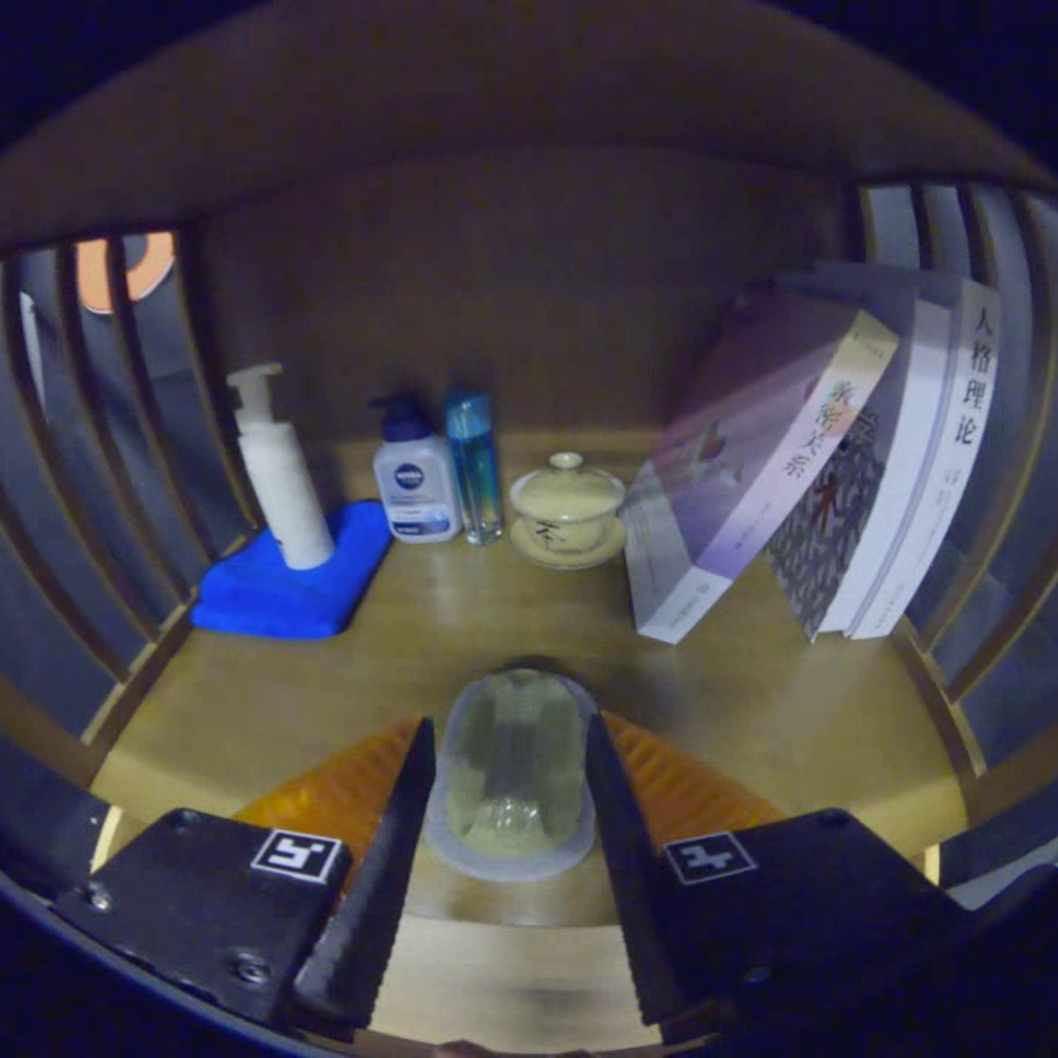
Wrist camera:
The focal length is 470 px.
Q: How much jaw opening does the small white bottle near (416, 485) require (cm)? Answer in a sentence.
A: Side to side, the width of the small white bottle near (416, 485) is about 6.2 centimetres.
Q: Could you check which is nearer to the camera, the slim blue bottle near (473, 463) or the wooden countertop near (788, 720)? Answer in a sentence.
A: Between the wooden countertop near (788, 720) and the slim blue bottle near (473, 463), the nearer to the camera turns out to be the wooden countertop.
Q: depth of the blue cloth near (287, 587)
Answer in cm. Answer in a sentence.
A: In this image, the depth of the blue cloth near (287, 587) is roughly 31.2 centimetres.
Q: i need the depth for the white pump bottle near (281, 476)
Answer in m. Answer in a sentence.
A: From the viewpoint of this photo, the white pump bottle near (281, 476) is 0.323 metres away.
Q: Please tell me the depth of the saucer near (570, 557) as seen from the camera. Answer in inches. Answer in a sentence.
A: The camera is separated from the saucer near (570, 557) by 13.1 inches.
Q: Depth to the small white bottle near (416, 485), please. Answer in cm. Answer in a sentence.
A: The small white bottle near (416, 485) appears at a camera distance of 35.3 centimetres.
